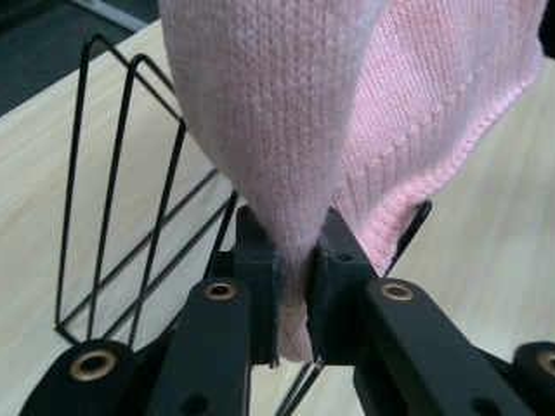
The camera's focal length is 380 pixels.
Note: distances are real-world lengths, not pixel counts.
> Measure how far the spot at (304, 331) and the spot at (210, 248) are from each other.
20.5 centimeters.
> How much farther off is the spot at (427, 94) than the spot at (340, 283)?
5.1 centimeters.
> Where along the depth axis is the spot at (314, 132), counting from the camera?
7.4 centimeters.
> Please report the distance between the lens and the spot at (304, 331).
11.3 centimeters.
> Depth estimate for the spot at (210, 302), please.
6.8 centimeters.
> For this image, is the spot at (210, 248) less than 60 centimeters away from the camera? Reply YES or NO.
YES.
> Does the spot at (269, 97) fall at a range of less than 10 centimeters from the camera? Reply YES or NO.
YES.
